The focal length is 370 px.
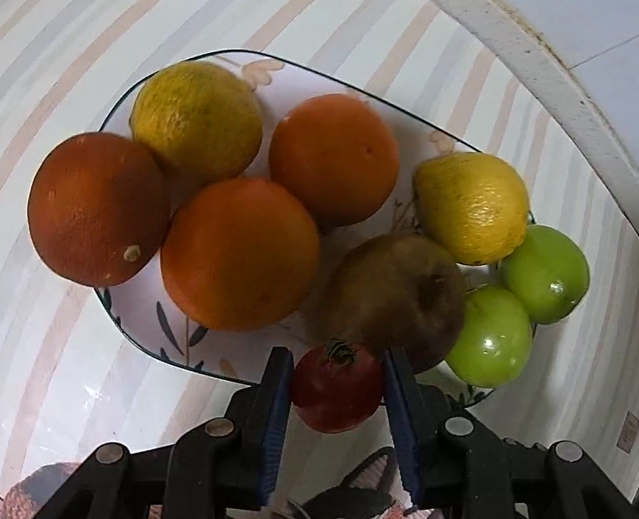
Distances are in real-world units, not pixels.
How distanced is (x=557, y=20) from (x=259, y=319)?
316 mm

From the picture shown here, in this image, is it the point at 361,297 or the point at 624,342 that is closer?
the point at 361,297

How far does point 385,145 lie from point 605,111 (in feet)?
0.914

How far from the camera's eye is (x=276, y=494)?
179 mm

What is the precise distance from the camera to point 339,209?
0.514 ft

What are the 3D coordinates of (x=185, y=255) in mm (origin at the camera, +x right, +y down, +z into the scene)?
(-46, -1, 121)

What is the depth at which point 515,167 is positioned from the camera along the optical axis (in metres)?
0.261

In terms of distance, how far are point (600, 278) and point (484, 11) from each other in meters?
0.278

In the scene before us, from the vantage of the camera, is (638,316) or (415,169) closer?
(415,169)

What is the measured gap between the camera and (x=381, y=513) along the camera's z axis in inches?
7.81

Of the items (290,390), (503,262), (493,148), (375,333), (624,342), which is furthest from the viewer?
(624,342)

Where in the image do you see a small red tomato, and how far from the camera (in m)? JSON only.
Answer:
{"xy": [337, 390], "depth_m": 0.105}

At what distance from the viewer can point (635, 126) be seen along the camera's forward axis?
0.242 m

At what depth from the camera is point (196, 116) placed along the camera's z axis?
0.397ft

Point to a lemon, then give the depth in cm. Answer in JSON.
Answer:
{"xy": [474, 205], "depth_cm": 16.6}

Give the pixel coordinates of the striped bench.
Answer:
(1,103)

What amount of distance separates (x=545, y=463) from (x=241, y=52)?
0.670ft

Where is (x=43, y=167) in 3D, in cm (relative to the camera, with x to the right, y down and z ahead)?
(-9.0, -3.0, 9.3)

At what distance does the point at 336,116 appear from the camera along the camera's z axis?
0.147m

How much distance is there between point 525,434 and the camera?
246 millimetres

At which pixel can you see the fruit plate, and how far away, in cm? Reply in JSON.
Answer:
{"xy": [140, 333], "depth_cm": 14.2}
